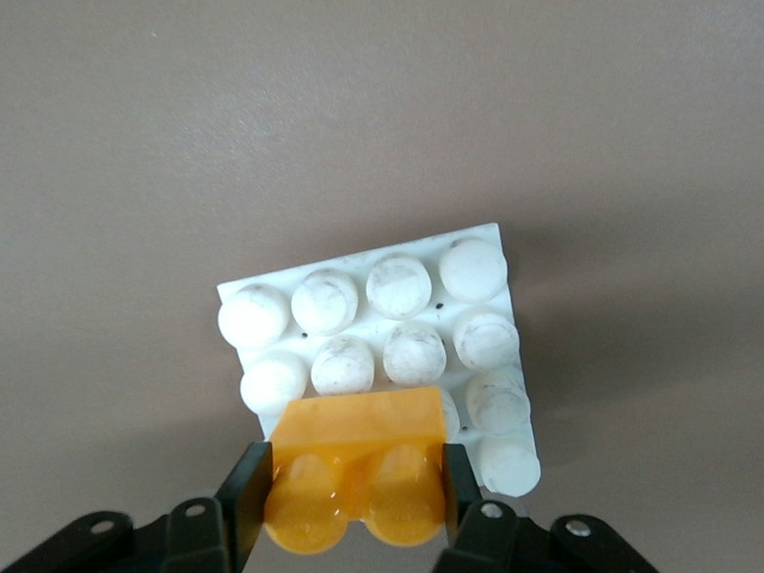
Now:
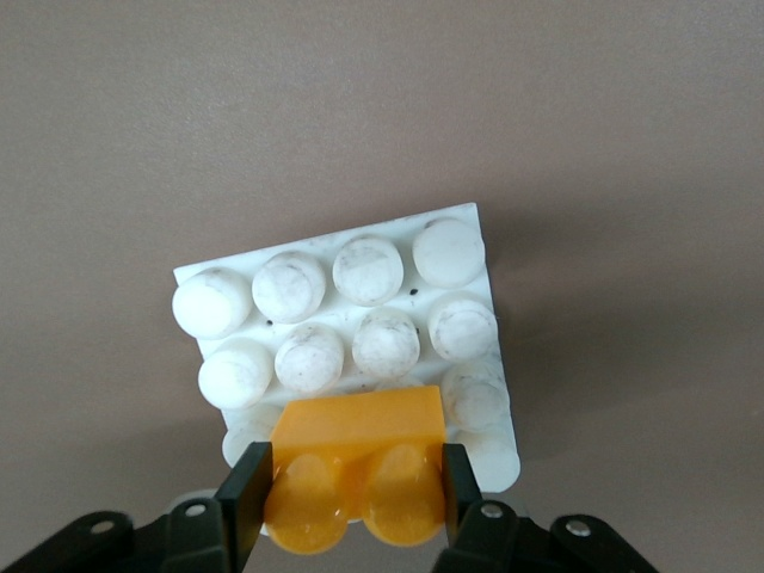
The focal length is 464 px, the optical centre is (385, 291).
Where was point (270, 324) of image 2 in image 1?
[305, 336]
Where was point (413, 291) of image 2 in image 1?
[439, 306]
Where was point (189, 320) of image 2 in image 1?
[232, 332]
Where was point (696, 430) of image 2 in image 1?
[709, 436]
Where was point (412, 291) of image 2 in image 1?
[438, 306]
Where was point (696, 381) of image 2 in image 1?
[708, 389]
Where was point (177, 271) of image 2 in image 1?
[220, 287]
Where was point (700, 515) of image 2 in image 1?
[714, 519]
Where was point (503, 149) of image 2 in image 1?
[522, 173]
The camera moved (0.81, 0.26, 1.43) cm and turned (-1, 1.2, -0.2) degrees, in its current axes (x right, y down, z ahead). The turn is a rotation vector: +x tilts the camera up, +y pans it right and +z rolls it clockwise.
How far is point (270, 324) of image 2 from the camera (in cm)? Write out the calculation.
In image 1: (305, 336)
Lens distortion: small
Corrected for the turn = (305, 336) rotated by (1, -1.2, 0.2) degrees = (295, 328)
Disparity in x = 295 - 270 = 25 px
Pixels from centre = 295 - 385 = -90 px
Depth = (focal length * move right - pixels from centre * move ahead) / disparity = (464 * 0.81 - (-90) * 1.43) / 25 = (375.84 - (-128.7)) / 25 = 504.54 / 25 = 20.2 cm
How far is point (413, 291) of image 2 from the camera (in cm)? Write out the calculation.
In image 1: (439, 306)
Lens distortion: small
Corrected for the turn = (439, 306) rotated by (1, -1.2, 0.2) degrees = (429, 298)
Disparity in x = 429 - 413 = 16 px
Pixels from centre = 429 - 385 = 44 px
Depth = (focal length * move right - pixels from centre * move ahead) / disparity = (464 * 0.81 - 44 * 1.43) / 16 = (375.84 - 62.92) / 16 = 312.92 / 16 = 19.6 cm
